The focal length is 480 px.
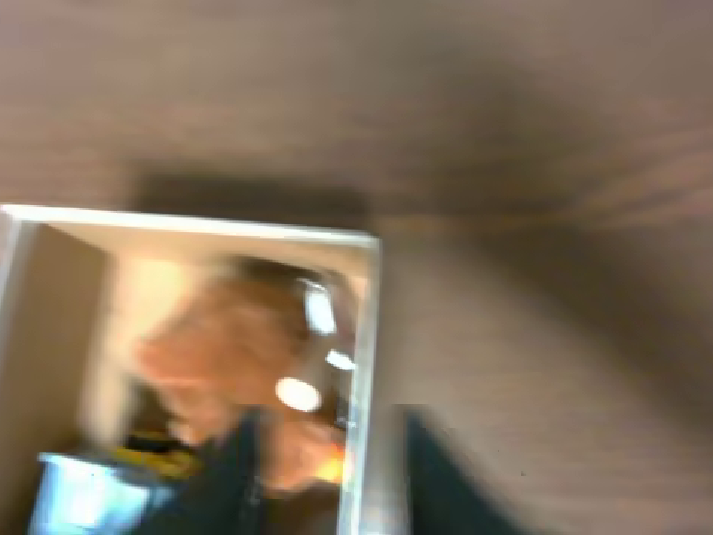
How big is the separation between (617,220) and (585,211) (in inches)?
0.80

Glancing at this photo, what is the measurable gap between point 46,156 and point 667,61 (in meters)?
0.457

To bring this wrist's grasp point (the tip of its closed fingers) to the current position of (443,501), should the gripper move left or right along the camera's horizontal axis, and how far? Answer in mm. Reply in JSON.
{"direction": "right", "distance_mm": 18}

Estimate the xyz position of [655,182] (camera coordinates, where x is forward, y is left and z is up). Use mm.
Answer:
(332, -199, 57)

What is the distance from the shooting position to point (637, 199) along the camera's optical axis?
330 mm

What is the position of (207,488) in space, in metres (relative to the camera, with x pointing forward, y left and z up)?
(0.065, 0.020, -0.030)

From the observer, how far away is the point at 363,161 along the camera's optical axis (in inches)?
13.42

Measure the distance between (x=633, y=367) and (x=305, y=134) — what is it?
0.264 m

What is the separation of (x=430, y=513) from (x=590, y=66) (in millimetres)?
364

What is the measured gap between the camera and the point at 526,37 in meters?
0.357

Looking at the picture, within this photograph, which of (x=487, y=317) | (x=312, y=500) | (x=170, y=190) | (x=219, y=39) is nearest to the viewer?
(x=312, y=500)

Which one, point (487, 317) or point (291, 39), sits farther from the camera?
point (291, 39)

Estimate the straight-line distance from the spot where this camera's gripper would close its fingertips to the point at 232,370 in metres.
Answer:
0.142

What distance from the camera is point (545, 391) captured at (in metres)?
0.305

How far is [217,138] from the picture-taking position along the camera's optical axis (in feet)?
1.137

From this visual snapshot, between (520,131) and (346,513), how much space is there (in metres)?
0.268

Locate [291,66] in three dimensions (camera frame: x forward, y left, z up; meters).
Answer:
(0.357, 0.049, 0.151)

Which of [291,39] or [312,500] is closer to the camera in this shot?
[312,500]

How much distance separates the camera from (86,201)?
33.9cm

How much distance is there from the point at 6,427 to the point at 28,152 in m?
0.217

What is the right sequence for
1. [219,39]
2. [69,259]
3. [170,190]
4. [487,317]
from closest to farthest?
[69,259] < [487,317] < [170,190] < [219,39]

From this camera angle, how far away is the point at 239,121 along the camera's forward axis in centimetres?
34.9

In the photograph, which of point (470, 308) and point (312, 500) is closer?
point (312, 500)

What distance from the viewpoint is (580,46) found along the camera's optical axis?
13.96 inches

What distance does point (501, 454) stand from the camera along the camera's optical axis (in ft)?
0.978

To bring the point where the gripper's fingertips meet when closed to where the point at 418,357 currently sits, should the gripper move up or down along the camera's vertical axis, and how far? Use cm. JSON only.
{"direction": "down", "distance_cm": 2.3}

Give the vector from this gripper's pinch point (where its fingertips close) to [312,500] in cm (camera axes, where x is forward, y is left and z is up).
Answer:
(19.6, 2.1, -10.7)
